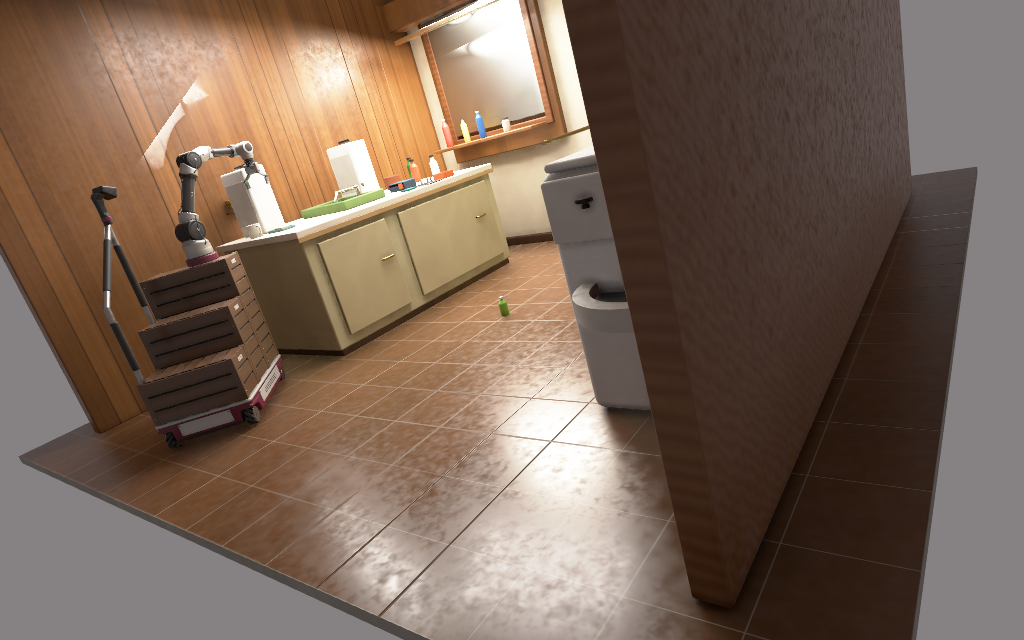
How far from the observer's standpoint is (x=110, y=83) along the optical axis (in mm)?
4009

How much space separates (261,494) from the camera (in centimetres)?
256.7

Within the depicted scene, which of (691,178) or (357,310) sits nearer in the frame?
(691,178)

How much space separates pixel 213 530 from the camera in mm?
2390

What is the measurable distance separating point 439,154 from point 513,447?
180.09 inches

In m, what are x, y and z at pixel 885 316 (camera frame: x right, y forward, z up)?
(1.565, 2.586, 0.015)

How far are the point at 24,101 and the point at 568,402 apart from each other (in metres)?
3.684

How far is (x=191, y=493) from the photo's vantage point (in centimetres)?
275.6

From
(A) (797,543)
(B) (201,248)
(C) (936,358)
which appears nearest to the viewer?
(A) (797,543)

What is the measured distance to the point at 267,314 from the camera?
4455mm

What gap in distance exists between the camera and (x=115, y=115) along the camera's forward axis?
4029 millimetres

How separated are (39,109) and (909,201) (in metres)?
5.475

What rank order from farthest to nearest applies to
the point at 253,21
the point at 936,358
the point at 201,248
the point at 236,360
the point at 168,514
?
the point at 253,21 → the point at 201,248 → the point at 236,360 → the point at 168,514 → the point at 936,358

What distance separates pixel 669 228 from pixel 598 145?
207 millimetres

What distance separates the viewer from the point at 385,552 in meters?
1.965

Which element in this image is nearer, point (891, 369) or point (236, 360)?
point (891, 369)

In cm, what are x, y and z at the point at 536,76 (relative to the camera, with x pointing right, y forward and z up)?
(21.0, 529.4, 209.0)

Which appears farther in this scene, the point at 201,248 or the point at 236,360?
the point at 201,248

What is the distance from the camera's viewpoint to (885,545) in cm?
146.9

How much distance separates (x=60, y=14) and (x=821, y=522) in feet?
15.905

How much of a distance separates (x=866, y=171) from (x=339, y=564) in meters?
2.769

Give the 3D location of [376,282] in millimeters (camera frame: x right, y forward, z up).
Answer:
(-941, 4285, 260)

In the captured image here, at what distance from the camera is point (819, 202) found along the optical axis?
2.120 m
